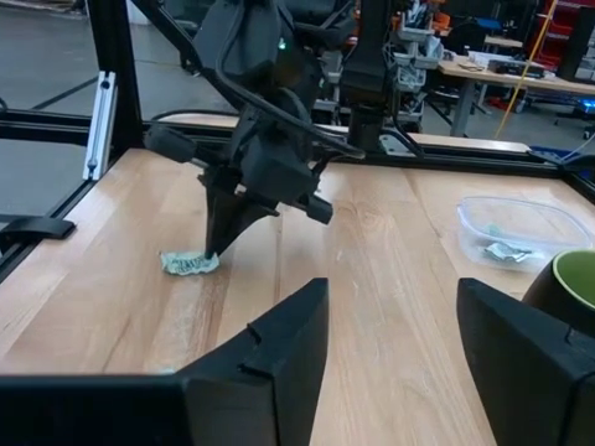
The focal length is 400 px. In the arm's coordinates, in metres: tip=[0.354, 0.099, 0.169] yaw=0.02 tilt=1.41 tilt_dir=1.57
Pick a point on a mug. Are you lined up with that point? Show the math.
Mug: at (591, 289)
Spot straight below the gripper: below the image
Error right in the image ≈ 0.178 m
Error up in the image ≈ 0.147 m
Image right, in the arm's axes = (cos(yaw), sin(yaw)) = (cos(0.02), sin(0.02)) = (1.000, 0.020)
Image up, in the arm's axes = (-sin(yaw), cos(yaw)) = (-0.020, 1.000)
Move = error right · image right + error up · image up = 0.178 · (1.000, 0.020) + 0.147 · (-0.020, 1.000) = (0.175, 0.151) m
Goal = tip + move = (0.354, 0.099) + (0.175, 0.151) = (0.529, 0.250) m
Distance to move = √(0.175² + 0.151²) = 0.231 m
Lined up (within 0.02 m)? 0.231 ≥ 0.02, so no
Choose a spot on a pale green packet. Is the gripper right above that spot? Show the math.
Pale green packet: at (184, 264)
Spot straight below the gripper: below the image
Error right in the image ≈ -0.153 m
Error up in the image ≈ 0.228 m
Image right, in the arm's axes = (cos(yaw), sin(yaw)) = (cos(0.02), sin(0.02)) = (1.000, 0.020)
Image up, in the arm's axes = (-sin(yaw), cos(yaw)) = (-0.020, 1.000)
Move = error right · image right + error up · image up = -0.153 · (1.000, 0.020) + 0.228 · (-0.020, 1.000) = (-0.158, 0.225) m
Goal = tip + move = (0.354, 0.099) + (-0.158, 0.225) = (0.196, 0.324) m
Distance to move = √((-0.158)² + 0.225²) = 0.275 m
Lined up (within 0.02 m)? 0.275 ≥ 0.02, so no
